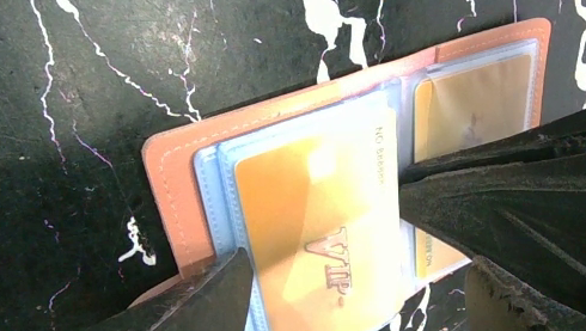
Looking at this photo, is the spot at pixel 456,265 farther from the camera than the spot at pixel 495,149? Yes
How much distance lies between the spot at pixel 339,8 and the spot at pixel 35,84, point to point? About 79mm
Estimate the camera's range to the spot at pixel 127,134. About 129mm
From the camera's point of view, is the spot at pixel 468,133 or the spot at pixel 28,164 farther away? The spot at pixel 468,133
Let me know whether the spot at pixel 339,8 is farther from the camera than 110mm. Yes
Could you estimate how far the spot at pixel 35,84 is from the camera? About 116mm
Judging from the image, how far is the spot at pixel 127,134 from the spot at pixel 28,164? About 22mm
